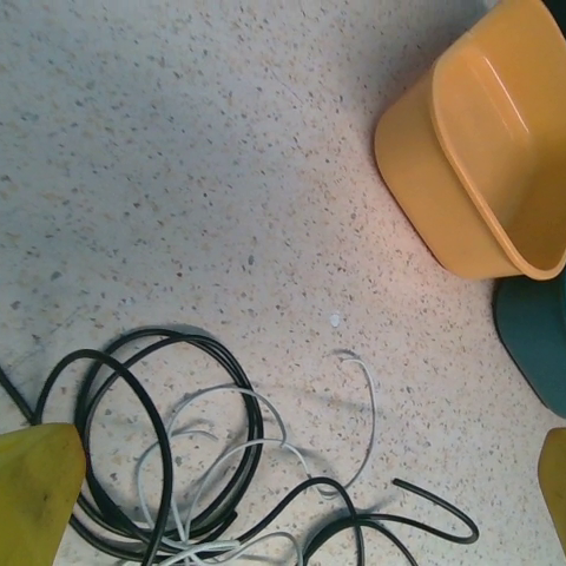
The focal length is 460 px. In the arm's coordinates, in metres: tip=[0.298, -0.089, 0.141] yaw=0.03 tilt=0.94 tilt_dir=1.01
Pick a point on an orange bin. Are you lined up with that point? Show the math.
Orange bin: at (489, 147)
Going straight down, the gripper lands at: (124, 425)
Offset right in the picture ≈ 0.291 m
Offset up in the picture ≈ 0.233 m
Picture right, in the arm's axes = (cos(yaw), sin(yaw)) = (cos(0.03), sin(0.03)) = (1.000, 0.030)
Picture up, in the arm's axes = (-sin(yaw), cos(yaw)) = (-0.030, 1.000)
Move = offset right * picture right + offset up * picture up = 0.291 * (1.000, 0.030) + 0.233 * (-0.030, 1.000) = (0.284, 0.242) m
Goal = tip + move = (0.298, -0.089) + (0.284, 0.242) = (0.582, 0.153) m
Distance to move = sqrt(0.284^2 + 0.242^2) = 0.373 m
Lined up (within 0.02 m)? 0.373 >= 0.02, so no
